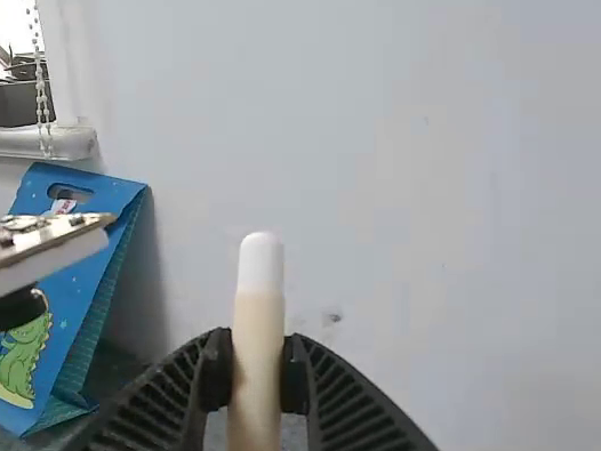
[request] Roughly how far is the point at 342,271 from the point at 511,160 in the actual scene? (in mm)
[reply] 165
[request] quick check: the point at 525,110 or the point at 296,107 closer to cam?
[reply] point at 525,110
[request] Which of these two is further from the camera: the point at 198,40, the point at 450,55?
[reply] point at 198,40
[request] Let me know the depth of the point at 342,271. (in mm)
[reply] 451
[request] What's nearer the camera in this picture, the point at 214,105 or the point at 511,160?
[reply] point at 511,160
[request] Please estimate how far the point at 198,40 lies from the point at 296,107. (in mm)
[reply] 115
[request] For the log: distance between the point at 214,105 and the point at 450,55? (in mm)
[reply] 215
